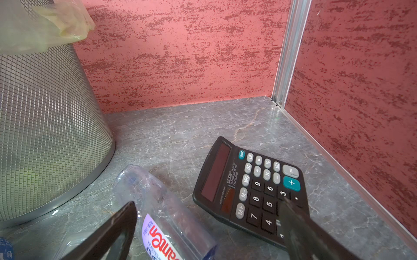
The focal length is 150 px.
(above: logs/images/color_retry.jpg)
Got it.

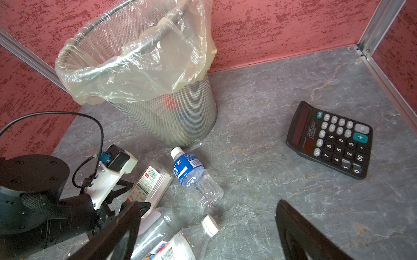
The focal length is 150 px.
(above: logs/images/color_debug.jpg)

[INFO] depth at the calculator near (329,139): 30cm
